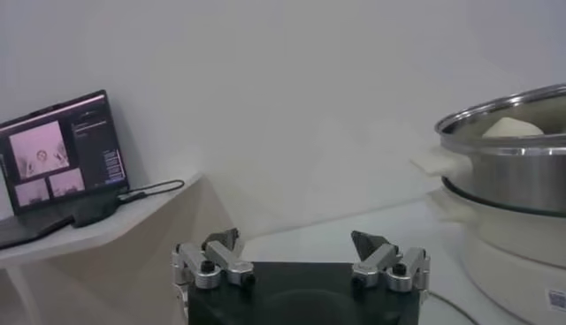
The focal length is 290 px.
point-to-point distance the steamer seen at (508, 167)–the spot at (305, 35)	487 mm
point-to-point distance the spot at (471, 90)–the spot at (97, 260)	1073 mm
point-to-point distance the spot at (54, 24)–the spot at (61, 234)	556 mm
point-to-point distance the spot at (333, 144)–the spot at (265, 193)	209 mm
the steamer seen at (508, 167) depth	280 mm
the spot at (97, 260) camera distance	851 mm
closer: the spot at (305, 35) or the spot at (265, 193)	the spot at (305, 35)
